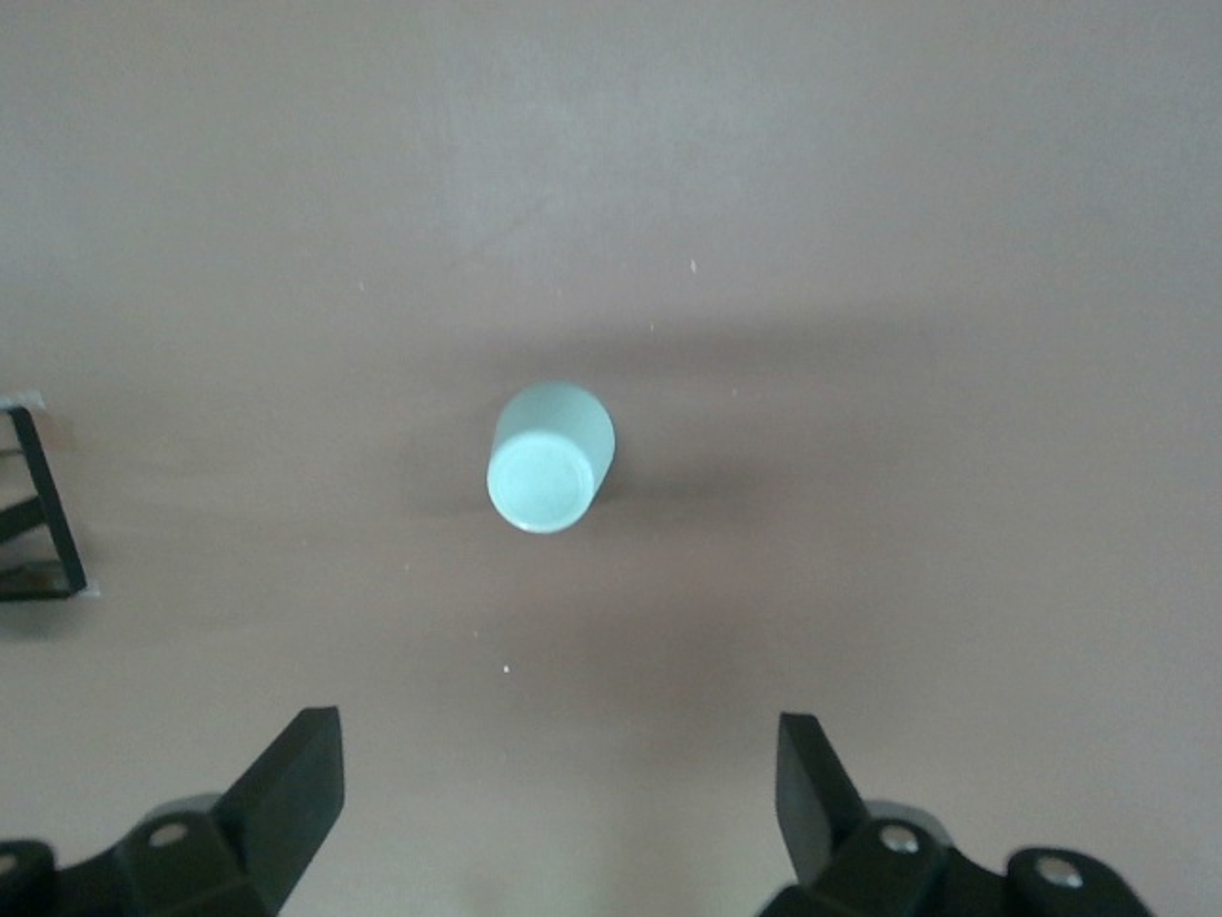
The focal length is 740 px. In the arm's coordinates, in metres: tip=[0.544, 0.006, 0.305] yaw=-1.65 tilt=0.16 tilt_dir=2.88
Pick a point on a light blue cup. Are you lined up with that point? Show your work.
Light blue cup: at (554, 447)
Spot straight below the gripper: (606, 431)
Offset right in the picture: about -0.024 m
Offset up in the picture: about 0.005 m (as if seen from straight overhead; perspective puts the point's pixel below the landing spot)
Picture right, in the arm's axes = (cos(yaw), sin(yaw)) = (cos(-1.65), sin(-1.65)) = (-0.079, -0.997)
Picture up, in the arm's axes = (-sin(yaw), cos(yaw)) = (0.997, -0.079)
Move = offset right * picture right + offset up * picture up = -0.024 * (-0.079, -0.997) + 0.005 * (0.997, -0.079) = (0.007, 0.024) m
Target = tip + move = (0.544, 0.006) + (0.007, 0.024) = (0.551, 0.030) m
Length of the move = sqrt(0.007^2 + 0.024^2) = 0.025 m
Lined up (within 0.02 m)? 0.025 >= 0.02, so no
